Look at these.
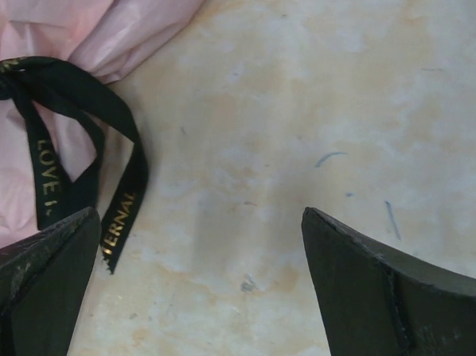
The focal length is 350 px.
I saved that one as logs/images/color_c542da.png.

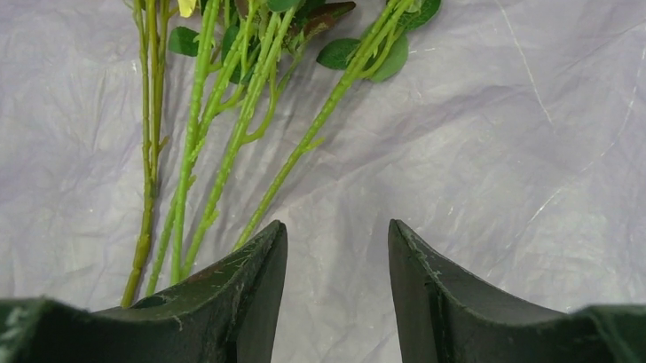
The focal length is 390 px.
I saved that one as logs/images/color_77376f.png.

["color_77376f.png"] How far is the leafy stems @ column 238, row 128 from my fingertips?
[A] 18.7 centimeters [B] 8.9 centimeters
[B] 8.9 centimeters
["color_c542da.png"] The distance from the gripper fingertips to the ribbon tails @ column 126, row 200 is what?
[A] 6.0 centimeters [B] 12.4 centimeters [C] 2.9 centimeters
[B] 12.4 centimeters
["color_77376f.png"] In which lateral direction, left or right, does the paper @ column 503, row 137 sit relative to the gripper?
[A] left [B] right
[B] right
